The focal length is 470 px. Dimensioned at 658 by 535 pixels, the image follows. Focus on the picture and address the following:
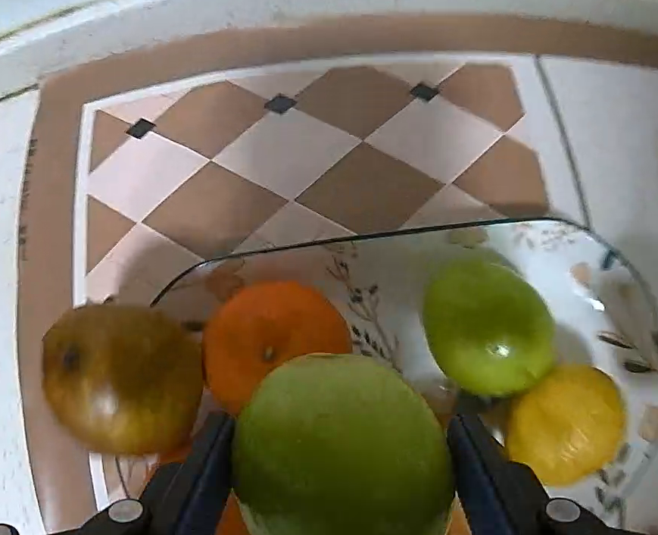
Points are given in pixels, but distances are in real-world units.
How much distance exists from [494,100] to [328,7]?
0.376ft

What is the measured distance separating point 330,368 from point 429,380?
122 mm

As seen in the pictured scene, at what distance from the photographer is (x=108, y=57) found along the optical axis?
0.844ft

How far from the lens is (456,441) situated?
0.097 meters

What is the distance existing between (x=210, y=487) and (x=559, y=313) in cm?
19.5

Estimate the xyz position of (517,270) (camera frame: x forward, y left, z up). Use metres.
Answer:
(0.216, -0.093, 0.000)

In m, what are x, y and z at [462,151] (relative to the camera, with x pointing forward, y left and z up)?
(0.244, -0.073, 0.065)

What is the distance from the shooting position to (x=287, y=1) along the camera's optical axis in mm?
245

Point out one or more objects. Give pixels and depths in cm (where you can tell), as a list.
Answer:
- glass fruit plate (633, 292)
- brownish apple (122, 379): 13.4 cm
- checkered mat (307, 163): 24.2 cm
- yellow citrus (565, 424): 15.8 cm
- green apple (343, 470): 8.8 cm

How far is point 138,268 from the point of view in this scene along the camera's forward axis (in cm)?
23.0

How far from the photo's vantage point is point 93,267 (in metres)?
0.231

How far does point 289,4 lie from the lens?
0.810ft

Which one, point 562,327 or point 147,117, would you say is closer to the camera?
point 562,327

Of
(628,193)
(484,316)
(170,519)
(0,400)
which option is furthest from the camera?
(628,193)

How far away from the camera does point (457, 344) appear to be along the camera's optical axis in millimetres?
175

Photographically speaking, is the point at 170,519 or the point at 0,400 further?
the point at 0,400

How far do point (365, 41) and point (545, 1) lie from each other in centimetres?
12.9

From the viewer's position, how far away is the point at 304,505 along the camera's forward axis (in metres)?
0.087
